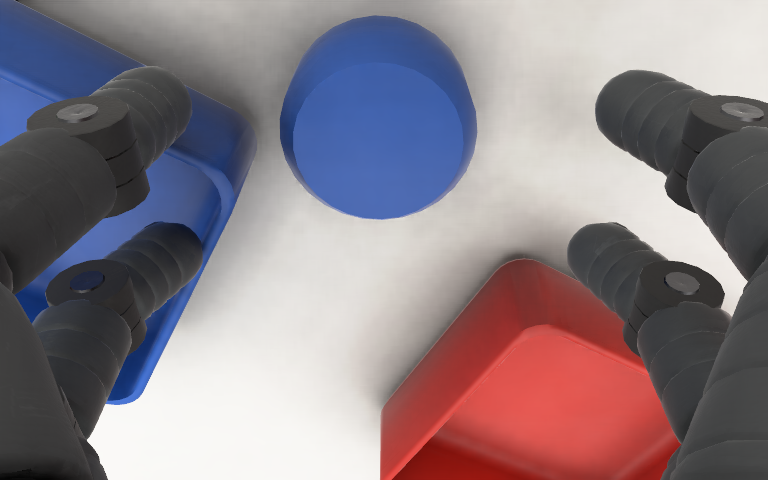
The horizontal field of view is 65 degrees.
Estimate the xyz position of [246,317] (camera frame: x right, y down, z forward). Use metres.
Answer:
(-0.046, 0.026, 0.203)

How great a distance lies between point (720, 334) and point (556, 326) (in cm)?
5.2

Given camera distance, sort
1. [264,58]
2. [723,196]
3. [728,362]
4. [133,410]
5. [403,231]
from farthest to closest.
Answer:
[133,410]
[403,231]
[264,58]
[723,196]
[728,362]

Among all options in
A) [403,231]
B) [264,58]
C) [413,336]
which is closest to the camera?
[264,58]

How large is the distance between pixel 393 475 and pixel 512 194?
97mm

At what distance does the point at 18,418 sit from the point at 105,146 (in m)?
0.057

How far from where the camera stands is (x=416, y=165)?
0.144 meters

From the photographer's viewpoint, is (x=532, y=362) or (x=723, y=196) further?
(x=532, y=362)

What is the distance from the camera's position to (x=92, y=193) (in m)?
0.094

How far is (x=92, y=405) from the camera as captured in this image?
106 mm

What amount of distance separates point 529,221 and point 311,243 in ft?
0.219

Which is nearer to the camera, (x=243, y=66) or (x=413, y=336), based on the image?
(x=243, y=66)

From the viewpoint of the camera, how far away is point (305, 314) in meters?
0.202

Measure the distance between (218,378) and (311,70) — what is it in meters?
0.130

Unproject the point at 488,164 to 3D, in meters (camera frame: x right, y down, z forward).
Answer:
(0.030, -0.021, 0.171)

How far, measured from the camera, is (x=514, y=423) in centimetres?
22.8

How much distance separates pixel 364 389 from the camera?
0.222m

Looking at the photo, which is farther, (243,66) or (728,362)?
(243,66)

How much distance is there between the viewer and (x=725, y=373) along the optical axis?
60 mm

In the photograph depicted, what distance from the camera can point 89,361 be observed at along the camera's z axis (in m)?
0.109

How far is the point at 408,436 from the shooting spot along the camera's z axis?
0.192 meters

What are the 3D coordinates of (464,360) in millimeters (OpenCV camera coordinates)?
(24, 36, 180)
